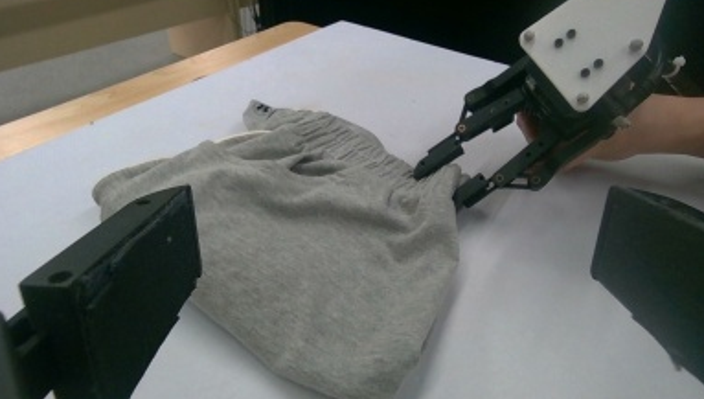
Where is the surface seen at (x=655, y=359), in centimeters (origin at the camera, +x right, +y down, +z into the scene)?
(16.6, 8.7, 21.7)

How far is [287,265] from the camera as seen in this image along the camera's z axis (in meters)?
0.21

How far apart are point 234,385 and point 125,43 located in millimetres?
2615

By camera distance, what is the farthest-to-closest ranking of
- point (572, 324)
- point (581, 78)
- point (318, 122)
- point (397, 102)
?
point (397, 102), point (318, 122), point (572, 324), point (581, 78)

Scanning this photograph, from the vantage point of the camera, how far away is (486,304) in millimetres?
240

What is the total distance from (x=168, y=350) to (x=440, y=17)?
104.9 centimetres

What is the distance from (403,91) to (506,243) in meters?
0.23

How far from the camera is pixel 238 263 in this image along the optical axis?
21.3 cm

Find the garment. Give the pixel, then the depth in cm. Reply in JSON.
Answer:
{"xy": [313, 239], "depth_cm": 23.7}

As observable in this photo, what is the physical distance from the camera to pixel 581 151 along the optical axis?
9.72 inches

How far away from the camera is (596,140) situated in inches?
9.33

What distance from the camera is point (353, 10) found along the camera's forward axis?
126.0 centimetres

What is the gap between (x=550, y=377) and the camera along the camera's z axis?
0.682ft

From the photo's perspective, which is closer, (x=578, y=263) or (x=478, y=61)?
(x=578, y=263)

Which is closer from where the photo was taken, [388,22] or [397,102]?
[397,102]

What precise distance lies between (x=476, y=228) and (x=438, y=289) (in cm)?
8.1

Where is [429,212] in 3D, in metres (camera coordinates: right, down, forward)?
(0.049, 0.008, 0.252)

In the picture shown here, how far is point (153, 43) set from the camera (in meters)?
2.25
